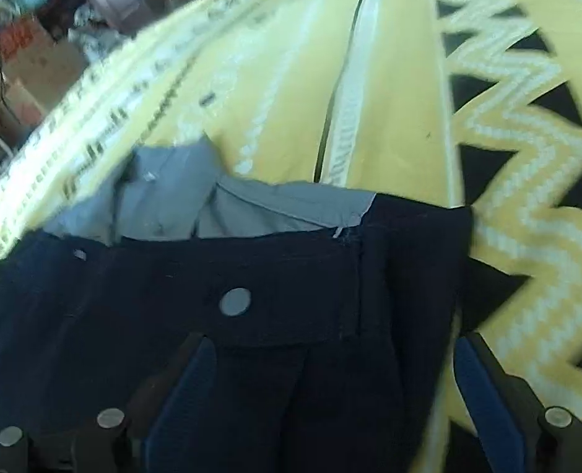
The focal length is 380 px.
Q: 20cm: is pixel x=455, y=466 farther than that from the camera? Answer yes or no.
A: no
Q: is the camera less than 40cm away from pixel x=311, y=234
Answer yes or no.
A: yes
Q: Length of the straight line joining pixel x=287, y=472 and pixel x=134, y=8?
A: The distance is about 260.2cm.
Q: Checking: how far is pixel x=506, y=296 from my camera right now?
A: The camera is 13.1cm from pixel x=506, y=296.
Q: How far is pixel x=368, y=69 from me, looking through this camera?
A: The camera is 27.6cm from pixel x=368, y=69.
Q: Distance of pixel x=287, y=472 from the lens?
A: It's about 11.6cm away.
